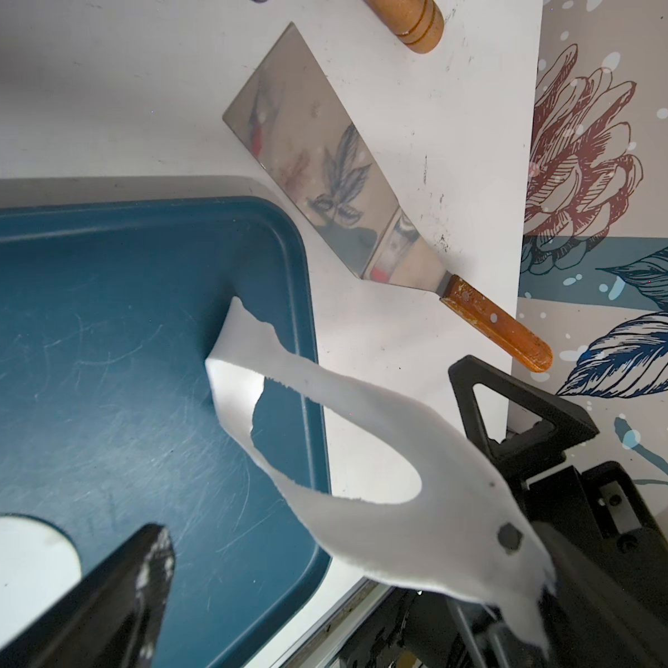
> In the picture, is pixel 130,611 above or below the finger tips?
Below.
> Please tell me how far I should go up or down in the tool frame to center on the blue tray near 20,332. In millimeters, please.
Up by 20 millimeters.
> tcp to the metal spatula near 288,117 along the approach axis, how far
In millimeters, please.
184 millimeters.
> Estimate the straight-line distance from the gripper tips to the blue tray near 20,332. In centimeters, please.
14.6 centimeters.
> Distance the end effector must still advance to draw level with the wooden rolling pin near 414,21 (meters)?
0.241 meters.
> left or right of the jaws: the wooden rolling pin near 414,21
Right.
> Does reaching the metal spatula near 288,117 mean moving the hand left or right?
Left.
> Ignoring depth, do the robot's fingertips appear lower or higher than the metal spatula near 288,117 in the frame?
Lower.
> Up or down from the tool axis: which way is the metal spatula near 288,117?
Up.
